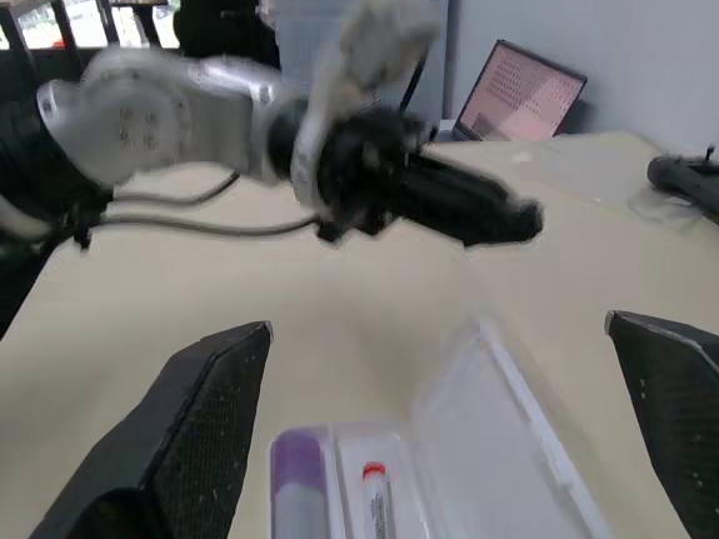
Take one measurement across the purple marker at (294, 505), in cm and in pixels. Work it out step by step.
Actual size ≈ 2.9 cm
Endpoints: (272, 506), (326, 505)
Size in the image = √((326 − 272)² + (506 − 505)²) = 54 px
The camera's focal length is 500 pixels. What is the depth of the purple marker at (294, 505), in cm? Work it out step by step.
Distance = focal length × actual size / size in the image = 500 × 2.9 / 54 = 26.9 cm
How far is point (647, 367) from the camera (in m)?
0.09
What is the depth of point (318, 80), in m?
0.22
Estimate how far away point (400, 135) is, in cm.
23.6
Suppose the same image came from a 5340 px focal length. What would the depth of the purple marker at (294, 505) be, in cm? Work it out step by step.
Distance = focal length × actual size / size in the image = 5340 × 2.9 / 54 = 286.8 cm
